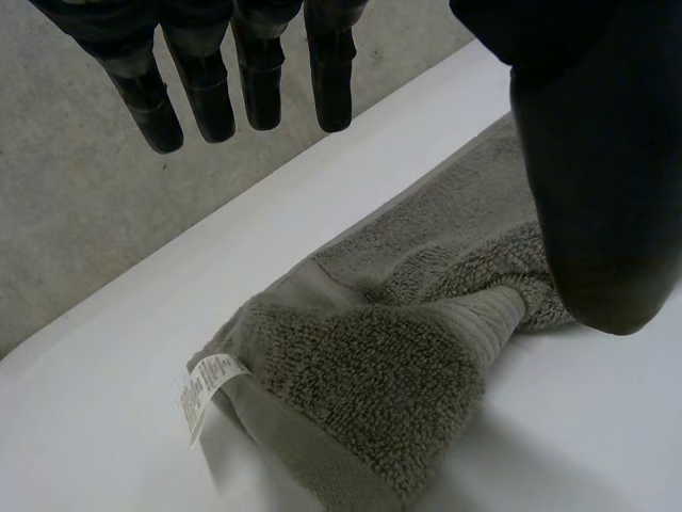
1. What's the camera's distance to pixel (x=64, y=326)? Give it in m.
Pixel (x=64, y=326) sits about 0.573 metres away.
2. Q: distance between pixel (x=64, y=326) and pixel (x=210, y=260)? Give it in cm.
Just about 24.0 centimetres.
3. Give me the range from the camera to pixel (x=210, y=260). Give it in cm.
Somewhere near 52.8 centimetres.
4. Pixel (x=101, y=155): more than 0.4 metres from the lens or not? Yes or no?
Yes.
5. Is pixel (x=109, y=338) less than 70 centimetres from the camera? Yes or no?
Yes.
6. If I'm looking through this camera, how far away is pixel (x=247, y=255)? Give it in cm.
It's roughly 49.2 centimetres from the lens.
